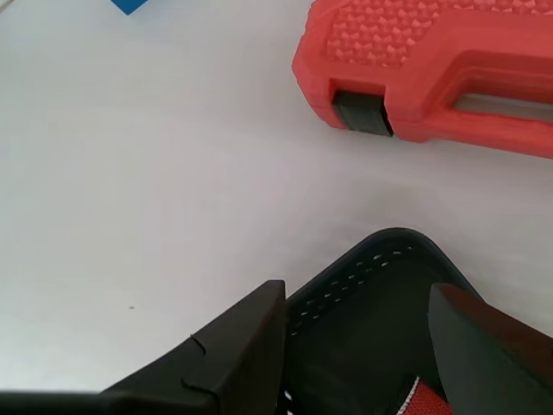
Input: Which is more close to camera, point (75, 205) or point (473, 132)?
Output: Point (473, 132)
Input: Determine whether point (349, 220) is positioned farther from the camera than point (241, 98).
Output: No
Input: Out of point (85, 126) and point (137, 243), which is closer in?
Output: Point (137, 243)
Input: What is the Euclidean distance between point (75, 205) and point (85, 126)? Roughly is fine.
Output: 74 millimeters
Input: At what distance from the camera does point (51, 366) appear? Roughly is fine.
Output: 376 millimeters
